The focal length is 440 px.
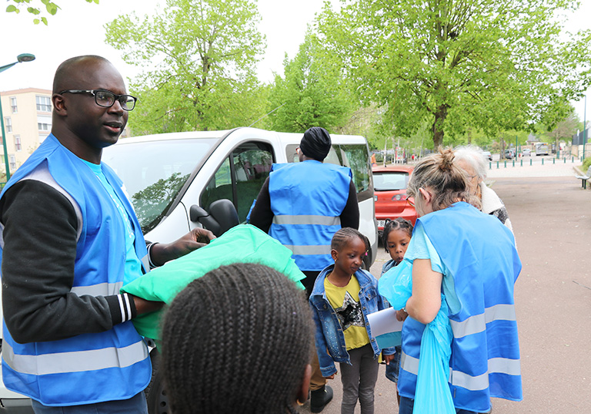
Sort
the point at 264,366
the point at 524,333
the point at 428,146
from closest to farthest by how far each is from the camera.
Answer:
the point at 264,366 → the point at 524,333 → the point at 428,146

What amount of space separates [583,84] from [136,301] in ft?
55.1

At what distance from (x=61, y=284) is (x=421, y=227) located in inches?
57.3

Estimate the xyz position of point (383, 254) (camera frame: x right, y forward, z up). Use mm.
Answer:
(1855, 9203, -988)

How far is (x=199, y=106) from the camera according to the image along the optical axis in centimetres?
1677

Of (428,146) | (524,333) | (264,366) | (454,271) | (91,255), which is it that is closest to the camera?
(264,366)

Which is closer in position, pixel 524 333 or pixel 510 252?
pixel 510 252

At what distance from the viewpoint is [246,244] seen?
1451 mm

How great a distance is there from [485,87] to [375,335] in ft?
44.8

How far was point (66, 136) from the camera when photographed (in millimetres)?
1522

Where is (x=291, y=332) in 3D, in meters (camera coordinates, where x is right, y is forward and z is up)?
(-0.01, 0.90, -0.26)

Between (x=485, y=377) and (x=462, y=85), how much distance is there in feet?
44.5

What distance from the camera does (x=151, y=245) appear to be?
2.06m

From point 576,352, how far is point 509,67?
11522mm

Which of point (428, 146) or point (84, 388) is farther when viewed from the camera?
point (428, 146)

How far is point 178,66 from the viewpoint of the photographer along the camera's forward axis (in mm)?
17094

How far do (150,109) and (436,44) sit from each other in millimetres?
10565

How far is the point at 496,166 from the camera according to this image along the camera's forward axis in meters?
45.1

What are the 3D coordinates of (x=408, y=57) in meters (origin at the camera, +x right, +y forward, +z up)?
(3.52, 13.64, 4.66)

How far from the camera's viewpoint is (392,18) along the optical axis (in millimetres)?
14562

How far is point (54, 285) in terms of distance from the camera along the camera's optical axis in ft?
4.22

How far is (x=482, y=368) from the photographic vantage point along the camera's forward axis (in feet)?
6.38

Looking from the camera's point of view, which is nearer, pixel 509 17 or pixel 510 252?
pixel 510 252
